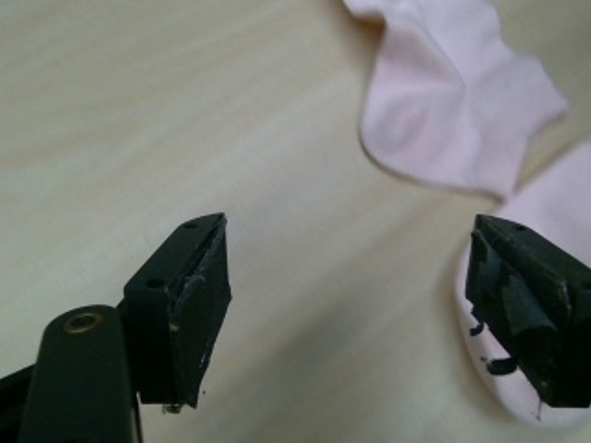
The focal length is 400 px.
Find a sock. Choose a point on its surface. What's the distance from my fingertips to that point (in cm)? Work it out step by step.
Where the fingertips would meet: pixel (348, 248), depth ≈ 11.4 cm
Sock: pixel (462, 98), depth ≈ 19.0 cm
Ahead = object depth − fingertip depth = 19.0 − 11.4 = 7.6 cm
Right of the fingertips ≈ 6.1 cm
Down from the fingertips ≈ -6.6 cm
Straight-line distance = √(ahead² + right² + down²) = √(7.6² + 6.1² + (-6.6)²) = 11.8 cm
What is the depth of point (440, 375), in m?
0.145
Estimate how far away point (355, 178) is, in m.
0.172
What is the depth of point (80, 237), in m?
0.157
